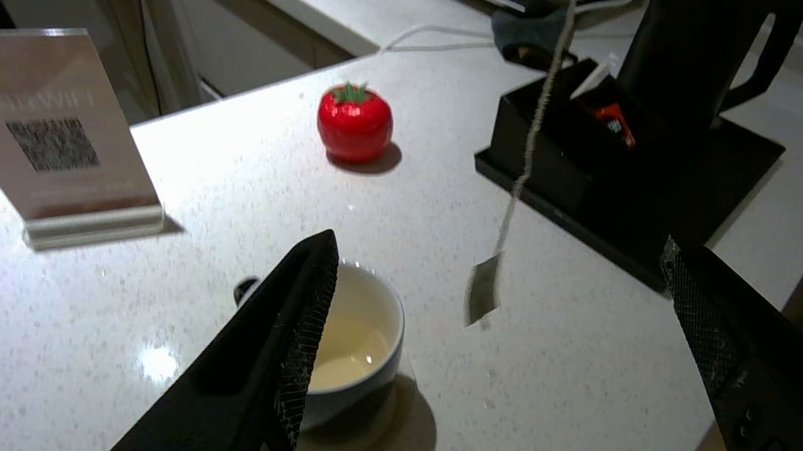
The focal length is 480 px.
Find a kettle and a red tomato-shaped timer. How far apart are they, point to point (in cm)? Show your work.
Kettle: pixel (696, 34), depth ≈ 49.3 cm
Red tomato-shaped timer: pixel (353, 121), depth ≈ 46.9 cm
Difference in the image plane ≈ 36.1 cm
Depth difference = 49.3 - 46.9 = 2.4 cm
Straight-line distance = √(difference in the image plane² + depth difference²) = √(36.1² + 2.4²) = 36.2 cm
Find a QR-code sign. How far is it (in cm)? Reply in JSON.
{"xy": [53, 142], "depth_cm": 35.4}
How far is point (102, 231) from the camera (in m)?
0.40
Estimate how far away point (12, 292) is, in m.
0.36
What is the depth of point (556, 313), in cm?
41.9
